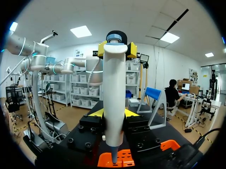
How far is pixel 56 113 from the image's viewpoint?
1.593 metres

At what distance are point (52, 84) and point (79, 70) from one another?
161.7 cm

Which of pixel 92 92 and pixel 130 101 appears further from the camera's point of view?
pixel 92 92

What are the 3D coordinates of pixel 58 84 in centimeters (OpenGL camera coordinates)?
(-266.2, -8.3, -284.2)

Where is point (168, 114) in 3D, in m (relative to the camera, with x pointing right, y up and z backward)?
(1.665, -1.005, -1.699)

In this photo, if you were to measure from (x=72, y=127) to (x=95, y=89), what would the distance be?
125.1cm

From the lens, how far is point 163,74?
8.654 ft

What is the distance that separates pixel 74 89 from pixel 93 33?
2.056m

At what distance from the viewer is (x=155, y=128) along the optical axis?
0.378 m

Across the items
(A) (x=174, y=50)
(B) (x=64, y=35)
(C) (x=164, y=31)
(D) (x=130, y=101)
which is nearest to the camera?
(D) (x=130, y=101)

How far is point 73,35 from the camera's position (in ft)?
6.646

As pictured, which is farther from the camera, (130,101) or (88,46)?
(88,46)

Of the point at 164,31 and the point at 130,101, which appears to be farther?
the point at 164,31

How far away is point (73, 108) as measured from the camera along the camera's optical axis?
228.4 cm

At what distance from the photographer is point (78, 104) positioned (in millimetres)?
2293

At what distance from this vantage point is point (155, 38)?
6.767ft

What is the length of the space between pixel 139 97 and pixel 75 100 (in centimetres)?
212.7

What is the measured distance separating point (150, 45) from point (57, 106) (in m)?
4.523

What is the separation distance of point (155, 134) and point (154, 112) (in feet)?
0.485

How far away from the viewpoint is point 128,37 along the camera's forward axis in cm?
233.1

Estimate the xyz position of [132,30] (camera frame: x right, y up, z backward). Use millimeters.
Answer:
(565, 1621, -1869)

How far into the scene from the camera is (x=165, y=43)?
7.151 ft

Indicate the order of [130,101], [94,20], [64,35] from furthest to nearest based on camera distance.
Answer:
[64,35]
[94,20]
[130,101]
